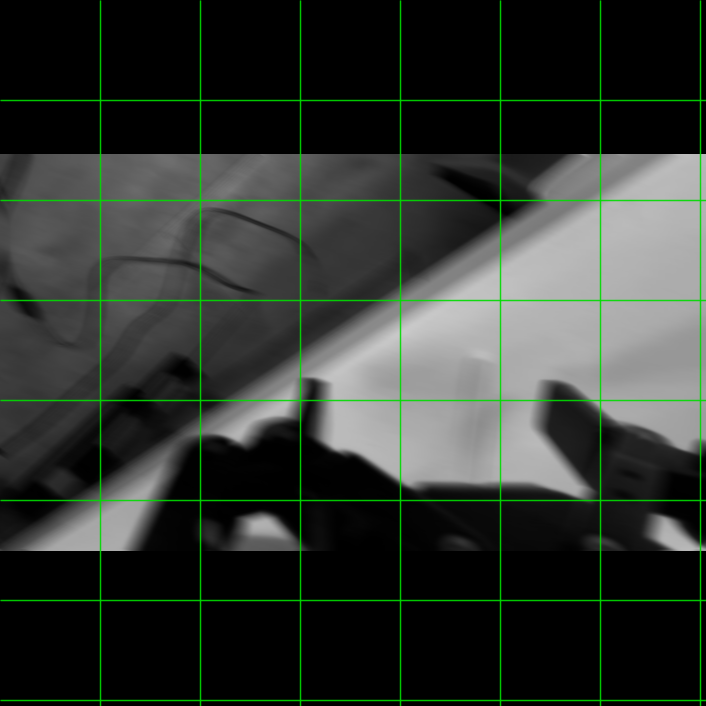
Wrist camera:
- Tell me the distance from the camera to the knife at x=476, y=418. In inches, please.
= 7.9
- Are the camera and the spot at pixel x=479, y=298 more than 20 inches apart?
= no
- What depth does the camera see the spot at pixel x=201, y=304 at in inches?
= 43.9
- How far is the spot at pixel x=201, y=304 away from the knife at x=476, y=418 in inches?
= 41.2
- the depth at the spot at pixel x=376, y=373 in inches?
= 7.6
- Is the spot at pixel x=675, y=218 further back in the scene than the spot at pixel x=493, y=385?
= no
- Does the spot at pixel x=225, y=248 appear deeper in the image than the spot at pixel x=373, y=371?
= yes
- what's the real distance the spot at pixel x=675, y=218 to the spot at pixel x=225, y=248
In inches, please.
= 40.2
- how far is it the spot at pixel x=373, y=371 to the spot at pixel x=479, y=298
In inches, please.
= 2.3
